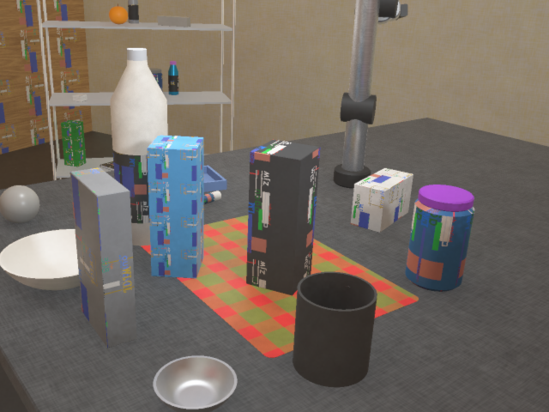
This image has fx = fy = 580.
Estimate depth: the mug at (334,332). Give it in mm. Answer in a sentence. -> The mug at (334,332) sits about 622 mm away.
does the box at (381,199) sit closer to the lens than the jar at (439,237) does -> No.
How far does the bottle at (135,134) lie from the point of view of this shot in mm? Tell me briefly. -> 895 mm.
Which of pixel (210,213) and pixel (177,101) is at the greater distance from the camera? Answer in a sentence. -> Pixel (177,101) sits farther back.
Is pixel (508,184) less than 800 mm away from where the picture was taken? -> No.
